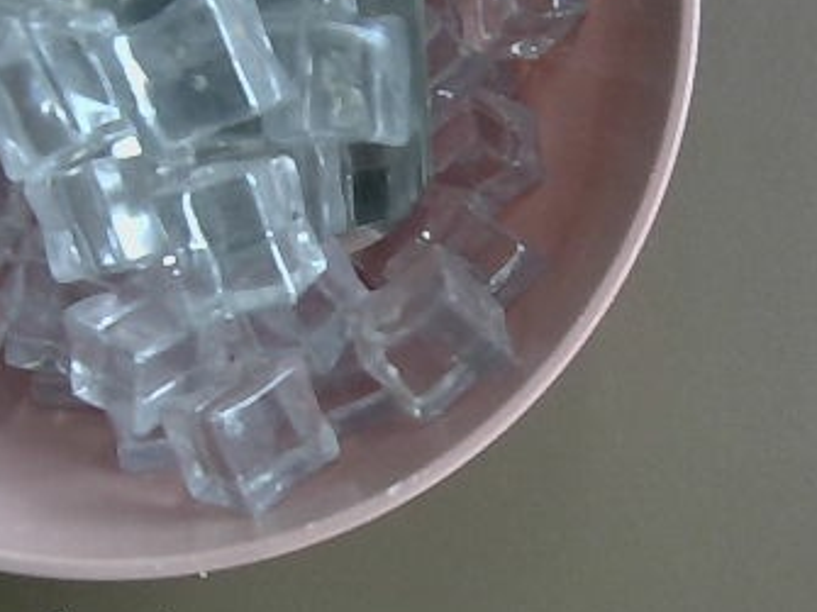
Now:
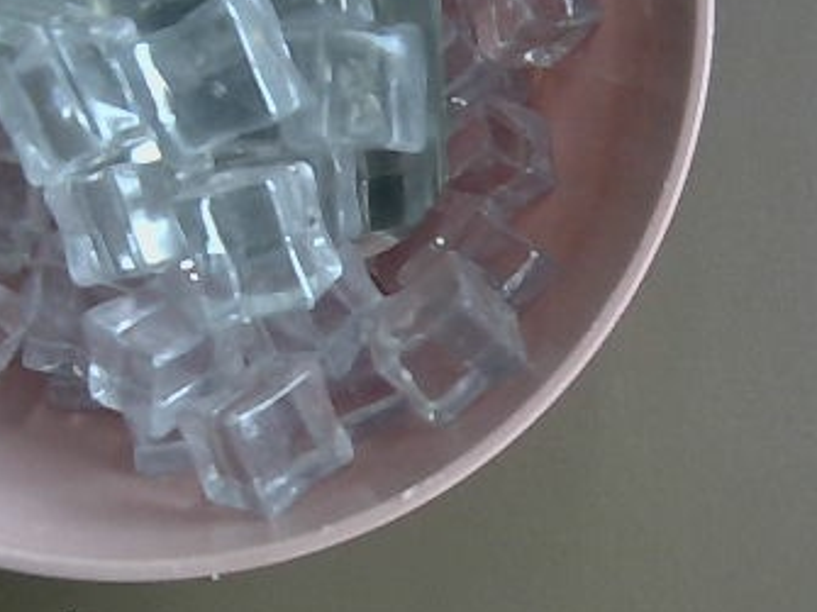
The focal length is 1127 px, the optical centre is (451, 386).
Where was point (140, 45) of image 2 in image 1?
[119, 37]
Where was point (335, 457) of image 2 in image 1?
[321, 453]
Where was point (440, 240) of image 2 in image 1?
[426, 234]
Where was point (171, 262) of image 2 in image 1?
[153, 257]
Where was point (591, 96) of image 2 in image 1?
[578, 88]
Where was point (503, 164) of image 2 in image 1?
[490, 157]
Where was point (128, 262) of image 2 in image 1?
[108, 257]
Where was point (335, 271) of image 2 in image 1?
[319, 266]
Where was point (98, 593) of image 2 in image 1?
[84, 592]
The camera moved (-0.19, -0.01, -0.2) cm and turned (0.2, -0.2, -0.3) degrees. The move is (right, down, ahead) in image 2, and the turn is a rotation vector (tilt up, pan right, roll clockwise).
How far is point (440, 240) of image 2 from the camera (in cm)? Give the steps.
Same point in image 1: (426, 234)
Lens distortion: small
Corrected for the turn = (426, 234) rotated by (-0.2, 0.2, 0.3) degrees = (431, 238)
Disparity in x = 431 - 440 = -9 px, too small to triangulate
Depth by eye ≈ 23.2 cm
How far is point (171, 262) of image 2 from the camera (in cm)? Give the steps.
Same point in image 1: (153, 257)
Lens distortion: small
Corrected for the turn = (153, 257) rotated by (-0.2, 0.2, 0.3) degrees = (158, 260)
Disparity in x = 158 - 171 = -13 px
Pixels from centre = 158 - 451 = -293 px
Depth = (focal length × move right - pixels from centre × move ahead) / disparity = (1127 × (-0.19) - (-293) × (-0.2)) / (-13) = (-214.13 - 58.6) / (-13) = -272.73 / (-13) = 21.0 cm
